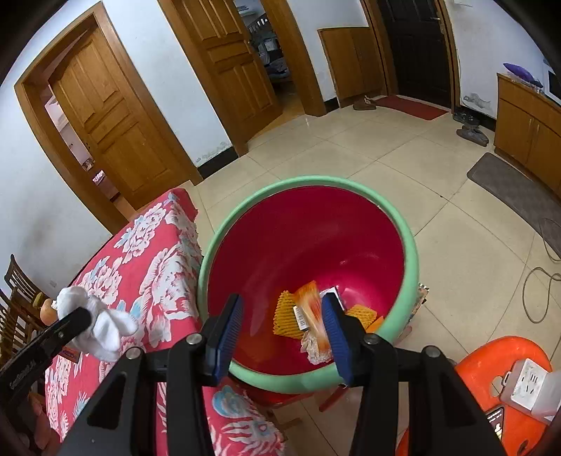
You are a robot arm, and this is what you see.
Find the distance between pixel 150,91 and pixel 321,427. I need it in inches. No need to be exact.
Straight line: 80 in.

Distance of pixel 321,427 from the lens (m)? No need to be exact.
Depth: 0.45 m.

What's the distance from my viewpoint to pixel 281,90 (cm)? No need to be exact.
Estimated at 281 cm.

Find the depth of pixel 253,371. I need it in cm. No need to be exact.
Looks like 15 cm.

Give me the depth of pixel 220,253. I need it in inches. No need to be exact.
Approximately 11 in.

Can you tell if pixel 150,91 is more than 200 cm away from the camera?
no

